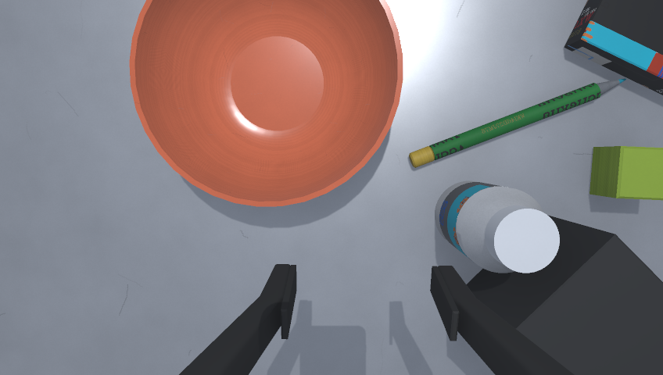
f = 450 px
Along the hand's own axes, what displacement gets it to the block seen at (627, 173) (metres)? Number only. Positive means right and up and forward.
[+0.161, +0.013, +0.108]
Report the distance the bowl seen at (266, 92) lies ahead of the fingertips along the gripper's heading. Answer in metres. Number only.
0.146
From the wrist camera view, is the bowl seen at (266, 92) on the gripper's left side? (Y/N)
Y
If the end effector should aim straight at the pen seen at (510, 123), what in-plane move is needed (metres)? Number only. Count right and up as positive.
[+0.100, +0.039]
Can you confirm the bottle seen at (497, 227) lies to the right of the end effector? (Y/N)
Y
